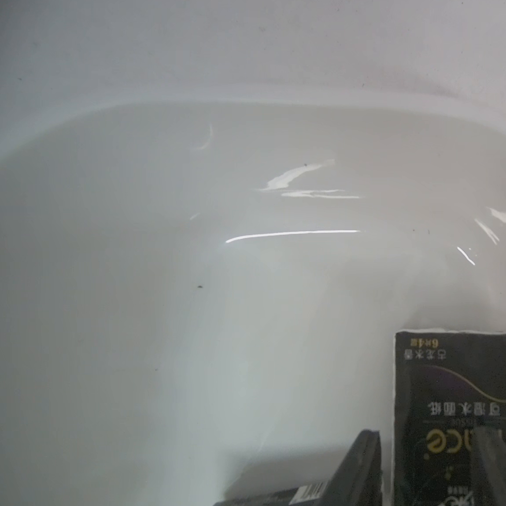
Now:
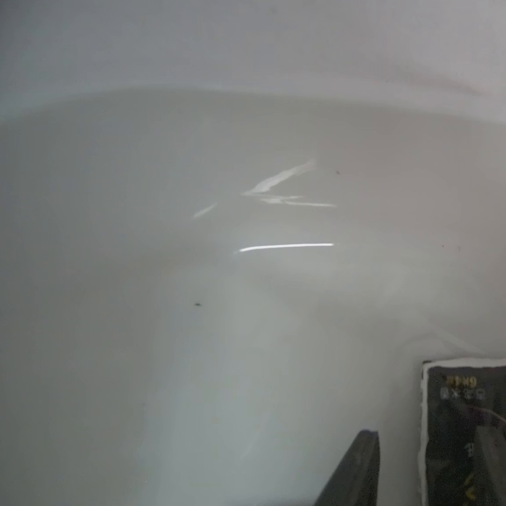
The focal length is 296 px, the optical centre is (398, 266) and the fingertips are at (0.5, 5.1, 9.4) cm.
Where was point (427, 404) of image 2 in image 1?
[395, 366]
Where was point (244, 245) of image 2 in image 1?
[246, 233]
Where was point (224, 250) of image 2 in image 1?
[228, 239]
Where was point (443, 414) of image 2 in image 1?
[407, 373]
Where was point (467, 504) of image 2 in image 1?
[429, 455]
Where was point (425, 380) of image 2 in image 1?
[394, 344]
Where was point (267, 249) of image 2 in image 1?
[266, 236]
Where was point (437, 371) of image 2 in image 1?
[403, 335]
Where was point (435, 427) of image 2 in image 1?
[400, 384]
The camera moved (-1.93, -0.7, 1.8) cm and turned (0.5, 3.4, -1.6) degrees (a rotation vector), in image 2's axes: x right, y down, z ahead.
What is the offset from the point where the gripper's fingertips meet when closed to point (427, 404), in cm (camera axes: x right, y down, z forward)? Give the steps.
Same point in image 1: (395, 366)
Lens distortion: small
With the camera's turn undone = (395, 366) rotated by (-0.5, -3.4, 1.6) degrees = (375, 369)
Shift in x = 375 - 427 = -52 px
Pixels from centre = 375 - 398 = -23 px
Depth = (focal length * move right - pixels from centre * move ahead) / shift = (296 * (-1.93) - (-23) * 1.8) / (-52) = (-571.28 - (-41.4)) / (-52) = -529.88 / (-52) = 10.2 cm
Right of the camera: about 1.0 cm
Down from the camera: about 4.5 cm
From the fingertips = (right, down, depth) - fingertips = (1.0, 4.5, 10.2) - (0.5, 5.1, 9.4) = (0.5, -0.6, 0.8) cm
Between the fingers? maybe
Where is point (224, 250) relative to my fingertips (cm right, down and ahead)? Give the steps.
Same point in image 1: (228, 239)
Lens distortion: small
With the camera's turn undone = (228, 239) rotated by (-0.5, -3.4, 1.6) degrees = (205, 235)
Shift in x = 205 - 224 = -19 px
Pixels from centre = 205 - 398 = -193 px
Depth = (focal length * move right - pixels from centre * move ahead) / shift = (296 * (-1.93) - (-193) * 1.8) / (-19) = (-571.28 - (-347.4)) / (-19) = -223.88 / (-19) = 11.8 cm
Right of the camera = (x - centre x) * depth / focal length = (224 - 398) * 11.8 / 296 = -6.9 cm
Down from the camera = (y - centre y) * depth / focal length = (250 - 266) * 11.8 / 296 = -0.6 cm
From the fingertips = (right, down, depth) - fingertips = (-6.9, -0.6, 11.8) - (0.5, 5.1, 9.4) = (-7.4, -5.7, 2.4) cm
Between the fingers? no
